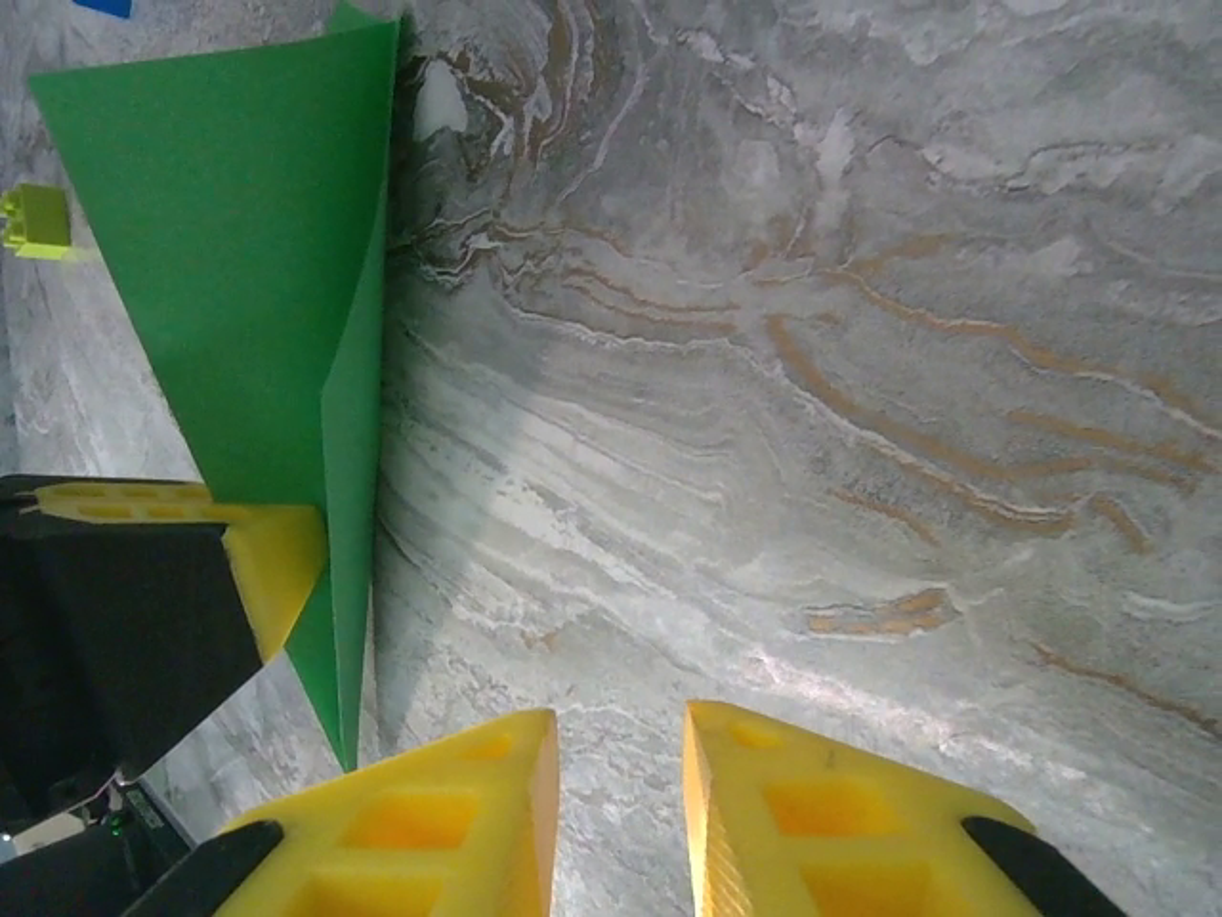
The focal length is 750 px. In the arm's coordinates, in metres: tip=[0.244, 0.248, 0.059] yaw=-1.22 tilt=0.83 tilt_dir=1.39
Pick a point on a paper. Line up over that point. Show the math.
Paper: pixel (226, 172)
Going straight down, the gripper lands at: (800, 656)
Error right in the picture ≈ -0.115 m
Error up in the picture ≈ 0.098 m
Picture right, in the arm's axes = (cos(yaw), sin(yaw)) = (cos(-1.22), sin(-1.22)) = (0.344, -0.939)
Picture up, in the arm's axes = (-sin(yaw), cos(yaw)) = (0.939, 0.344)
Move = error right · picture right + error up · picture up = -0.115 · (0.344, -0.939) + 0.098 · (0.939, 0.344) = (0.052, 0.142) m
Goal = tip + move = (0.244, 0.248) + (0.052, 0.142) = (0.296, 0.390) m
Distance to move = √(0.052² + 0.142²) = 0.151 m
Lined up before the move (within 0.02 m)? 0.151 ≥ 0.02, so no
